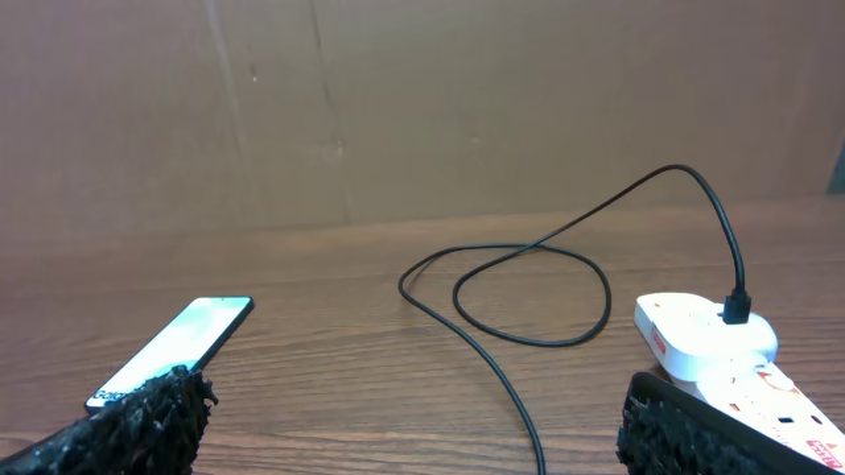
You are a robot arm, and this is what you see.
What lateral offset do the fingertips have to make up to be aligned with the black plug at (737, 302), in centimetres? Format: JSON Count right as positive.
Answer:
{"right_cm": 20.8}
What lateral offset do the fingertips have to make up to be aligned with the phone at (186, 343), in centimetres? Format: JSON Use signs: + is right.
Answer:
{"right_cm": -22.5}
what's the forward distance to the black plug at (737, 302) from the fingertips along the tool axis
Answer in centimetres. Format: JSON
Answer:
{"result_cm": 16.5}
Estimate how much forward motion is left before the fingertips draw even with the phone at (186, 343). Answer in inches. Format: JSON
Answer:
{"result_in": 10.1}
